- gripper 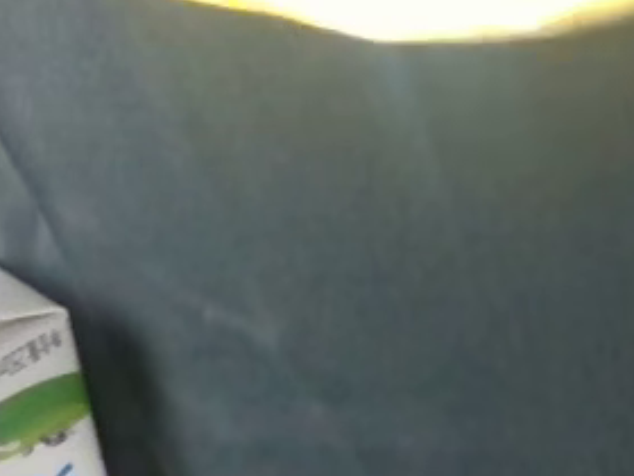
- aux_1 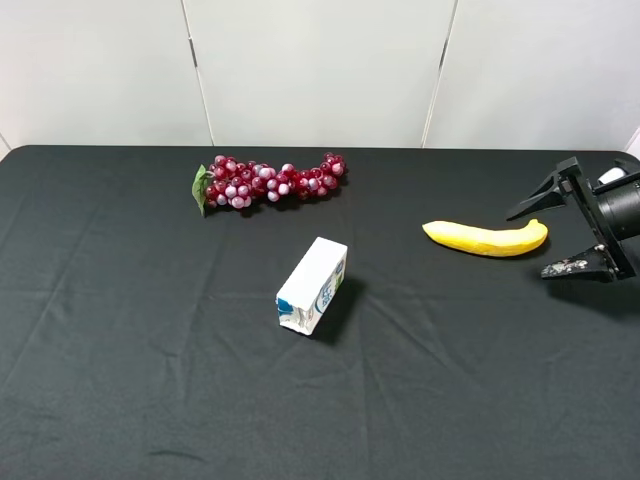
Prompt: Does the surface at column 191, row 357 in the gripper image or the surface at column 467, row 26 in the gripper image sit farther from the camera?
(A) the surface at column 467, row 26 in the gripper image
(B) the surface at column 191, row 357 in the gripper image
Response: B

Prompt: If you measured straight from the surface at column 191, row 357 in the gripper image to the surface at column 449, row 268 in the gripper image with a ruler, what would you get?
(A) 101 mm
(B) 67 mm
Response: A

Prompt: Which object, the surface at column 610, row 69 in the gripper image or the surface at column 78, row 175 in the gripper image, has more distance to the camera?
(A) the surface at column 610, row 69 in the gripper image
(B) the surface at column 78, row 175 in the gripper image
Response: B

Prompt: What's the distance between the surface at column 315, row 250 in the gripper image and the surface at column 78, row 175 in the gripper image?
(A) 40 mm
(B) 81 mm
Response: B

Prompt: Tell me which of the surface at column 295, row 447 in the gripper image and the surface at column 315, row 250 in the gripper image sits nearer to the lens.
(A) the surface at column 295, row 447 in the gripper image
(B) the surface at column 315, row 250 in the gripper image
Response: B

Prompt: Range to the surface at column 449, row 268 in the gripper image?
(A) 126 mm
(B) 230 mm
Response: B

